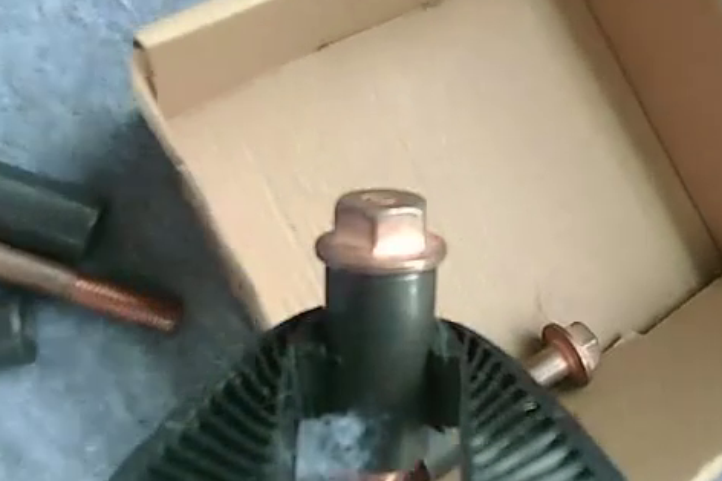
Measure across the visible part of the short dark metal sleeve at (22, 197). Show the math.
True size ≈ 1.8 cm
Endpoints: (7, 244), (31, 171)
Apparent size = sqrt((31 - 7)^2 + (244 - 171)^2) = 77 px
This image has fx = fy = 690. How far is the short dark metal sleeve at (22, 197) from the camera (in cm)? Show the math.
Distance from the camera = focal length * true size / apparent size = 690 * 1.8 / 77 = 16.1 cm
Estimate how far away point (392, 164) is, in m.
0.21
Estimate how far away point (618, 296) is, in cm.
22.6
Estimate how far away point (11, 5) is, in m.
0.19
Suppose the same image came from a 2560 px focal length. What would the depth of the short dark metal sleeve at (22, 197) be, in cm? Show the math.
Distance from the camera = focal length * true size / apparent size = 2560 * 1.8 / 77 = 59.8 cm
